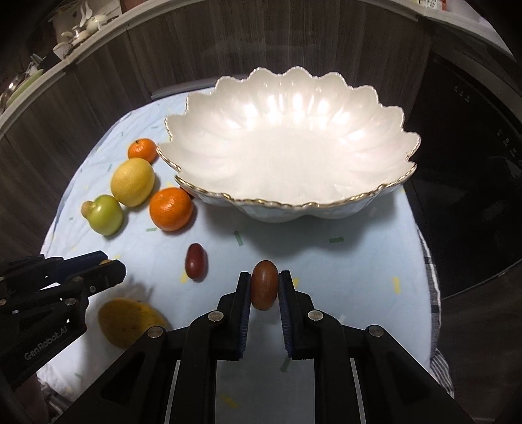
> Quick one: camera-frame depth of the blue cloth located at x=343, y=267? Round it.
That's 16 cm.
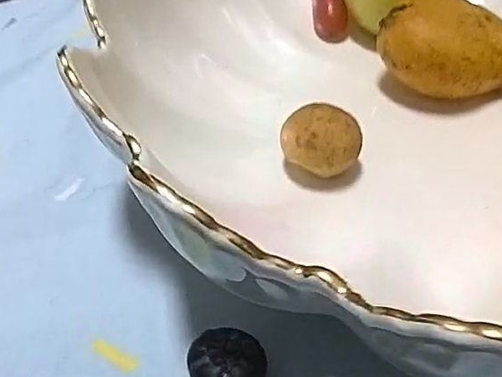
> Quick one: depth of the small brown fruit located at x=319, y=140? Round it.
That's 17 cm.
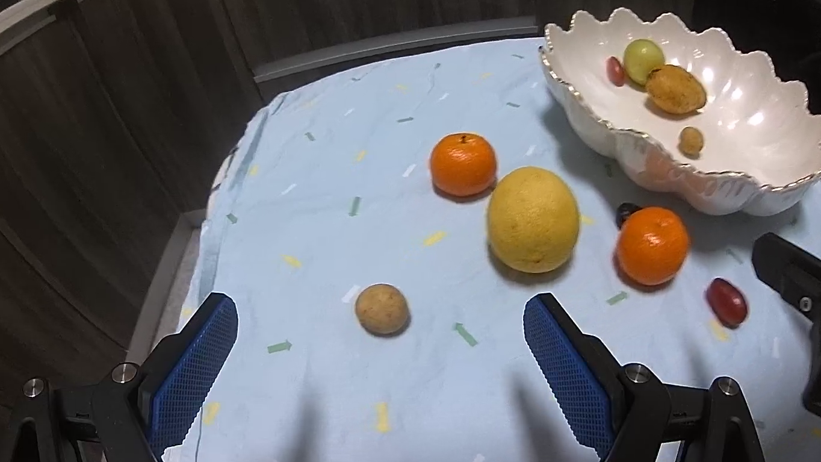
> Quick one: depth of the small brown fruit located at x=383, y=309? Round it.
That's 18 cm.
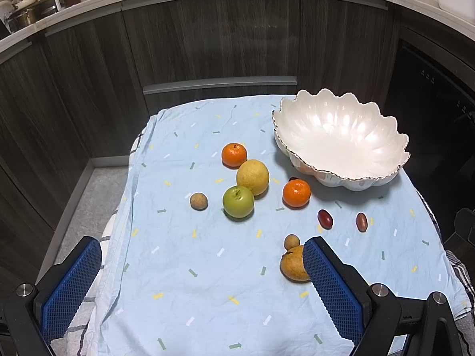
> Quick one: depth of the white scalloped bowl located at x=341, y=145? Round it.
That's 46 cm.
